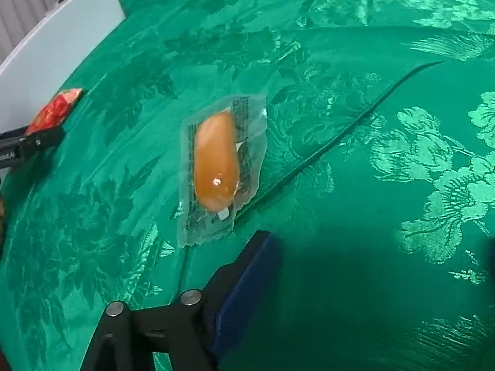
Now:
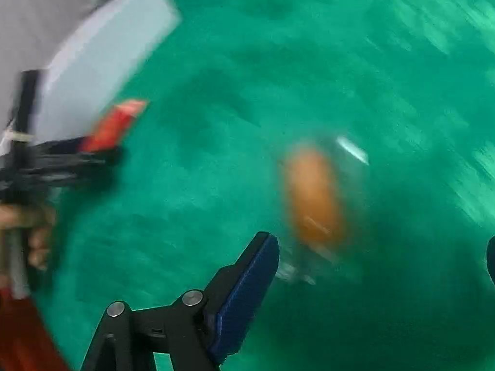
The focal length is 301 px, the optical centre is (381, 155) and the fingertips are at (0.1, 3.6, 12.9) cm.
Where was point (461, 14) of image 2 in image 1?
out of view
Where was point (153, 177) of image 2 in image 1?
[95, 160]
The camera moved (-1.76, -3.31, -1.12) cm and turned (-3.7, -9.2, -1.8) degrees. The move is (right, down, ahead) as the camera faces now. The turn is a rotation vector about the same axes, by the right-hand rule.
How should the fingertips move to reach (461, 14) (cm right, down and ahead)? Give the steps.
In image 1: out of view, so can't triangulate
Estimated depth ≈ 26.0 cm
Right of the camera ≈ 7.7 cm
Down from the camera ≈ -13.6 cm
Offset = (right, down, depth) - fingertips = (7.7, -13.6, 26.0) - (0.1, 3.6, 12.9) = (7.6, -17.2, 13.1) cm
Would closing now pinch that exact spot? no
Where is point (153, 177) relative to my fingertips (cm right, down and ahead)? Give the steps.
In image 1: (95, 160)
Lens distortion: too large to triangulate
Estimated depth ≈ 19.8 cm
Right of the camera ≈ -19.1 cm
Down from the camera ≈ 1.8 cm
Offset = (right, down, depth) - fingertips = (-19.1, 1.8, 19.8) - (0.1, 3.6, 12.9) = (-19.2, -1.8, 6.9) cm
Would closing now pinch that exact spot? no
